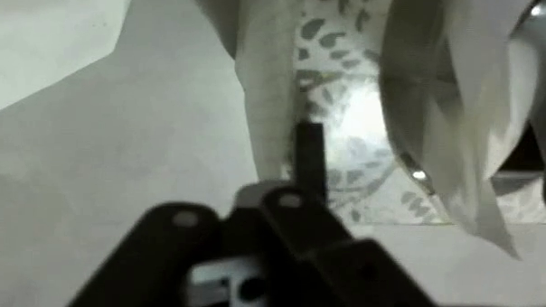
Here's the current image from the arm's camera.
Q1. Looking at this photo, what's the depth of point (x=83, y=84)?
A1. 30.0 cm

Q2. How far off is point (x=331, y=125) from whoever took this picture?
A2. 16.8 cm

Q3. Find the distance between point (x=71, y=42) and the camera.
A3. 28.7 cm

